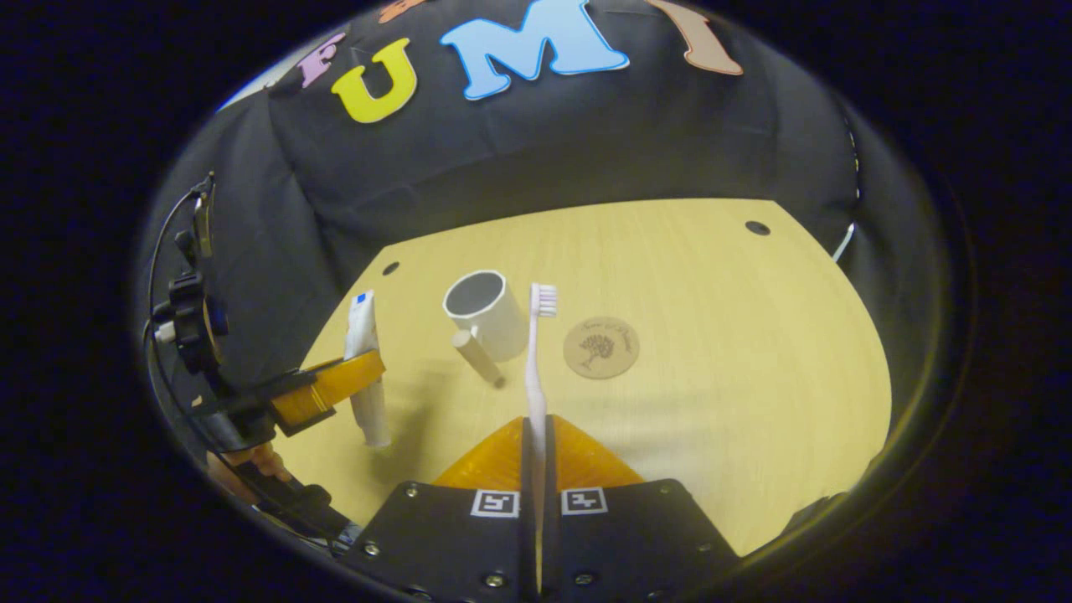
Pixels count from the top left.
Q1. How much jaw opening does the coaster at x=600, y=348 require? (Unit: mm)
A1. 88 millimeters.

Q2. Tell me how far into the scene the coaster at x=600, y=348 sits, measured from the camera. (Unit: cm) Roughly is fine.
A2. 30 centimeters.

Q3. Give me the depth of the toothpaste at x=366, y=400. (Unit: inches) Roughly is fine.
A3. 8 inches.

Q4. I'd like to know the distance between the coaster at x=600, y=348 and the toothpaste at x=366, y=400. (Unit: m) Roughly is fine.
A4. 0.26 meters.

